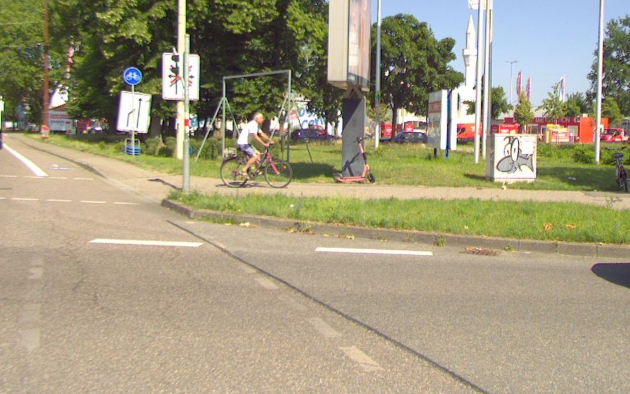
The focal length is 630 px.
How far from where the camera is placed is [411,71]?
41539 mm

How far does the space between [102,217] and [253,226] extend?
2.59 meters

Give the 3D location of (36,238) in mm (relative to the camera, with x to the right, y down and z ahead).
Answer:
(-3543, 496, 8544)

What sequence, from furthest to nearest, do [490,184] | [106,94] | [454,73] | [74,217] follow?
1. [106,94]
2. [454,73]
3. [490,184]
4. [74,217]

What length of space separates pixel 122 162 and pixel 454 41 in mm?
24890

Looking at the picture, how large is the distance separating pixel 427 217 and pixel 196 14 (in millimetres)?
33340

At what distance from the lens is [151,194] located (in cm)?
1438

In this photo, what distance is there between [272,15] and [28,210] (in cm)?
2987

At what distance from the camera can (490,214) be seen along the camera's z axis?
31.6ft

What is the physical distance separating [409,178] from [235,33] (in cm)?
2980

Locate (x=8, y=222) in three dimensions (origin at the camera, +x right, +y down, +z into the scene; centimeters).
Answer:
(-450, 34, 987)

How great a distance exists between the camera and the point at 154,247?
809cm

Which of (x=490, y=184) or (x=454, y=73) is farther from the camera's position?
(x=454, y=73)

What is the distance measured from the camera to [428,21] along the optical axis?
129 ft

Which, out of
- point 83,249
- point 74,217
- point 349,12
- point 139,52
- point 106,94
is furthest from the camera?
point 106,94

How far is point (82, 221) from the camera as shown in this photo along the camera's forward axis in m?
10.1

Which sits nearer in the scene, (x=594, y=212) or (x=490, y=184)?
(x=594, y=212)

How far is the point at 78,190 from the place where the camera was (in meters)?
14.9

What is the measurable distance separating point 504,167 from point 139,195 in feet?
29.4

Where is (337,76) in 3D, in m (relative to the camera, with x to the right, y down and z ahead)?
(0.55, -2.72, 14.59)

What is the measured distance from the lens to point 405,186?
1534 cm

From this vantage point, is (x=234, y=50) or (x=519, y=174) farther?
(x=234, y=50)

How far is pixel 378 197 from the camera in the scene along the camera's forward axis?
471 inches
